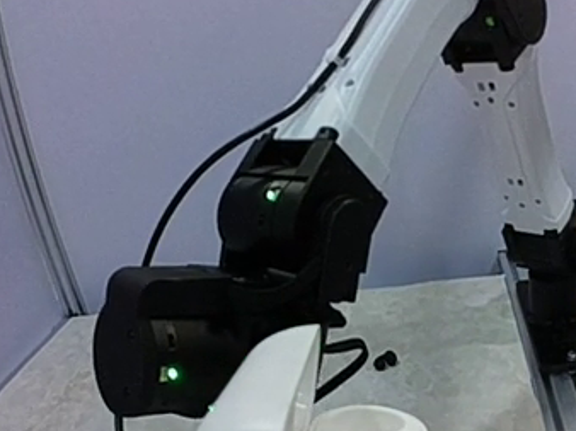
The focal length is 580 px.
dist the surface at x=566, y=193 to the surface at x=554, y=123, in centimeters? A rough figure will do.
Approx. 27 centimeters.
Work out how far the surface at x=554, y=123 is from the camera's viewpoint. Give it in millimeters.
Approx. 734 millimeters.
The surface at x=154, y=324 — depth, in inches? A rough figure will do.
Approx. 10 inches.
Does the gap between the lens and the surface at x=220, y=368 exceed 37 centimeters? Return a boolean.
False
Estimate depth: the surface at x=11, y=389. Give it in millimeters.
Approx. 746 millimeters.
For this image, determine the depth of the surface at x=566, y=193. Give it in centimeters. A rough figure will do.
Approx. 51 centimeters.
